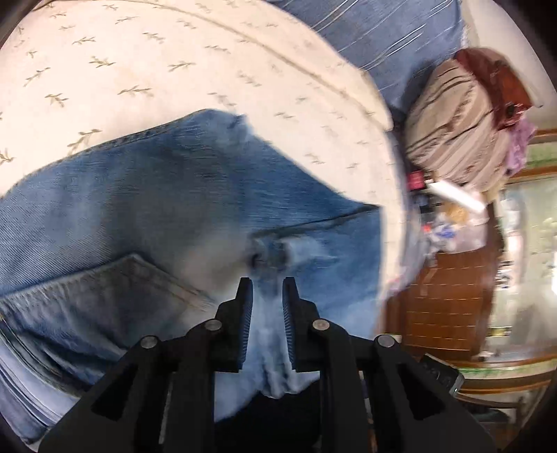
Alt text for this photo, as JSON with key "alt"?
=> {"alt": "Crumpled blue denim on a pale patterned cloth, with dark gripper fingers at the bottom edge"}
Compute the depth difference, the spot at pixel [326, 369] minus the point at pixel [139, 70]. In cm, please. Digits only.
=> -5.8
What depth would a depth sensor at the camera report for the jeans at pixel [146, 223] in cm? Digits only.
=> 10.6
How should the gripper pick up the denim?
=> Pinch a raised fold between the fingers and lift it slowly.
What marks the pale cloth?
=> Small scattered sprig-like motifs
